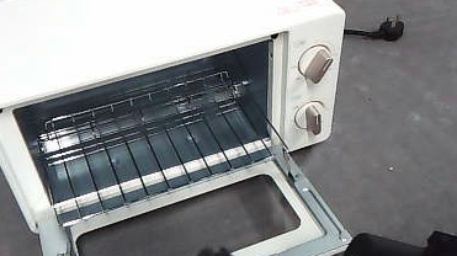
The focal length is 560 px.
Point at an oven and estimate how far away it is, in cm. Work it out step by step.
Location: (144, 6)
Edge pixels: (7, 182), (339, 63)
Apparent size = √((339 − 7)² + (182 − 63)²) = 353 px
Physical size ≈ 35.6 cm
Distance from the camera = focal length × physical size ÷ apparent size = 560 × 35.6 ÷ 353 = 56.5 cm
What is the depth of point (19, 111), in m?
0.55
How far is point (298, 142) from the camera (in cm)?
66.1
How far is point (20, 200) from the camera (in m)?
0.56
